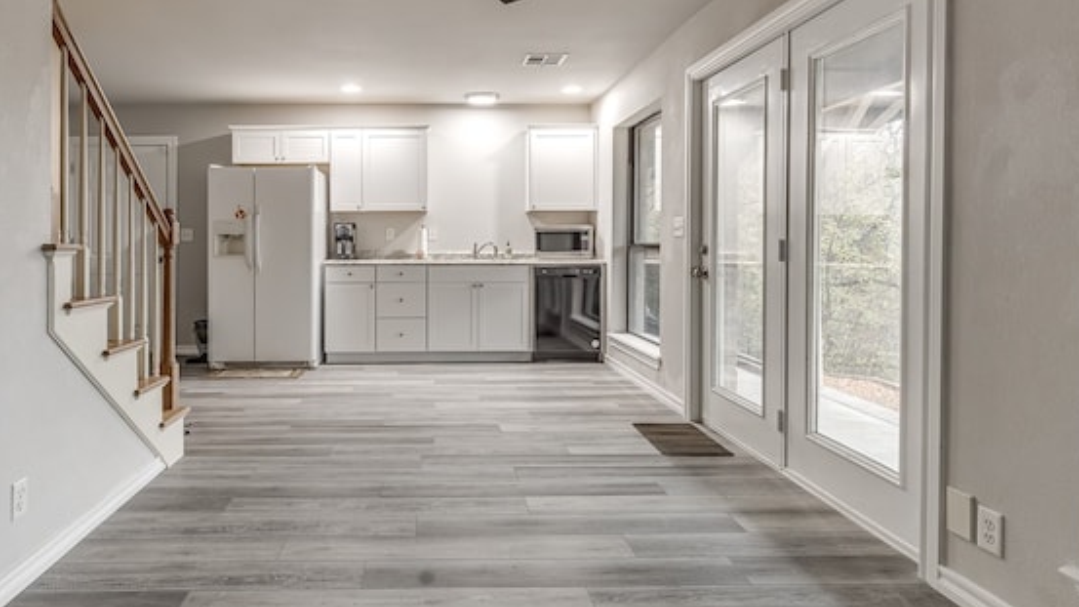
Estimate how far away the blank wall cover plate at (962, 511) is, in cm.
202.1
